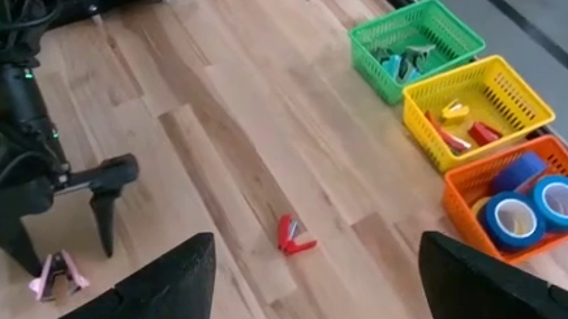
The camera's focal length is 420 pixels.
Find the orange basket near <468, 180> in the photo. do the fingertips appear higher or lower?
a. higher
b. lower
b
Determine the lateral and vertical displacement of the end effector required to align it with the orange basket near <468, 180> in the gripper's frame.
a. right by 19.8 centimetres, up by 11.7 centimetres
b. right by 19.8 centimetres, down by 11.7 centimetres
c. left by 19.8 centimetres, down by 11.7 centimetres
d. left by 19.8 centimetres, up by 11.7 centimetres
b
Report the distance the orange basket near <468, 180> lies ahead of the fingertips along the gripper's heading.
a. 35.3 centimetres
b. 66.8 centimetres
a
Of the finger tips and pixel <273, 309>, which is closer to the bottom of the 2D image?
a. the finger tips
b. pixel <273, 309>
b
